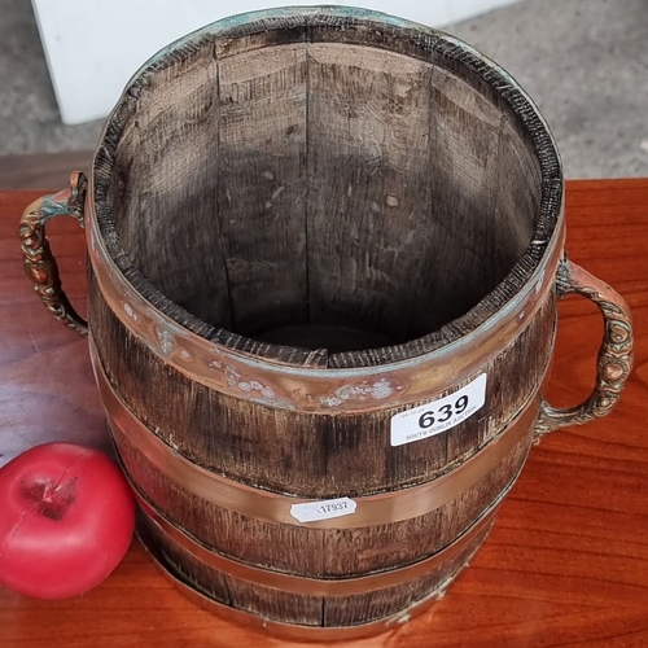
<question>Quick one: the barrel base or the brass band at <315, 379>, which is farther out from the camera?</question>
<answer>the barrel base</answer>
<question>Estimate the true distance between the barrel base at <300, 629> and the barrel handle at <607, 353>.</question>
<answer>22.9 centimetres</answer>
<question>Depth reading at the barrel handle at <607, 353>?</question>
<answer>79.8 centimetres</answer>
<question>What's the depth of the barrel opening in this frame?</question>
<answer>92.0 centimetres</answer>
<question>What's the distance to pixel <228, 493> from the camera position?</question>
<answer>76.4 centimetres</answer>
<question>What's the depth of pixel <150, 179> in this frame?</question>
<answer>84.4 centimetres</answer>
